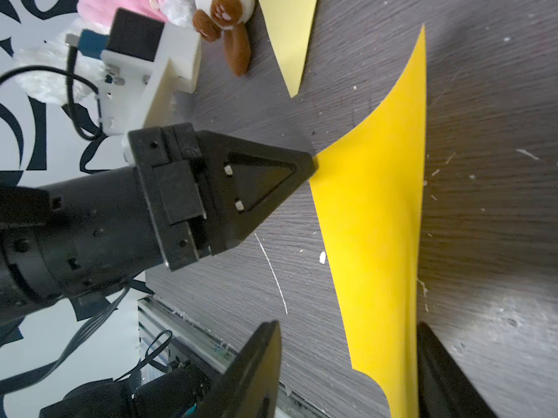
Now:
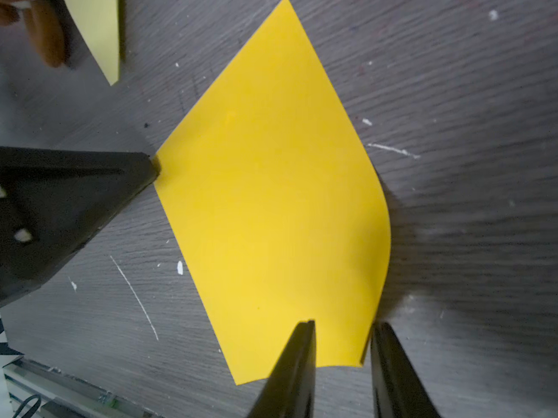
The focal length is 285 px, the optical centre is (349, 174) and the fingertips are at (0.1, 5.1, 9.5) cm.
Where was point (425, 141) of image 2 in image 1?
out of view
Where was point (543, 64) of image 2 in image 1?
out of view
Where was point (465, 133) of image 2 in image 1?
out of view
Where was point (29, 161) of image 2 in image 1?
[246, 150]
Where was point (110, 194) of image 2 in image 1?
[286, 183]
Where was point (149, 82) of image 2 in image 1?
[323, 98]
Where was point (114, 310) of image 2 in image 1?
[249, 278]
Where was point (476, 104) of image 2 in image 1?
out of view
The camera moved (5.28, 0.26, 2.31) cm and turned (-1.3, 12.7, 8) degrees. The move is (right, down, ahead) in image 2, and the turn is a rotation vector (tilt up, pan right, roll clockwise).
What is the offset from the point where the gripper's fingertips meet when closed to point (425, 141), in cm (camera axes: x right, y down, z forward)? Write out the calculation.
Same point in image 1: out of view, so can't triangulate
Depth ≈ 10.3 cm
Right of the camera = (x − centre x) × depth ÷ focal length = (425 − 349) × 10.3 ÷ 285 = 2.7 cm
Down from the camera = (y − centre y) × depth ÷ focal length = (141 − 174) × 10.3 ÷ 285 = -1.2 cm
From the fingertips = (right, down, depth) − fingertips = (2.7, -1.2, 10.3) − (0.1, 5.1, 9.5) = (2.6, -6.3, 0.8) cm
Between the fingers? no
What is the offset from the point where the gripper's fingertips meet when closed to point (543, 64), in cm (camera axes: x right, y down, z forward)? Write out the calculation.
Same point in image 1: out of view, so can't triangulate
Depth ≈ 8.4 cm
Right of the camera ≈ 5.8 cm
Down from the camera ≈ -3.0 cm
From the fingertips = (right, down, depth) − fingertips = (5.8, -3.0, 8.4) − (0.1, 5.1, 9.5) = (5.7, -8.1, -1.1) cm
Between the fingers? no
